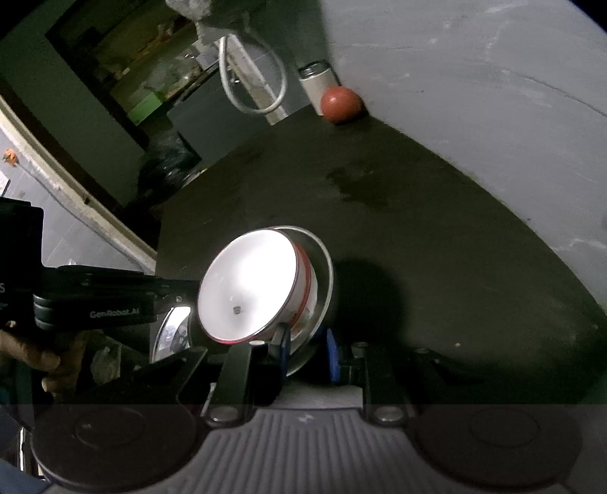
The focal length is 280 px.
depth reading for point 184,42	141.5 centimetres
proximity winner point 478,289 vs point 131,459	Point 131,459
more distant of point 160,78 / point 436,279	Point 160,78
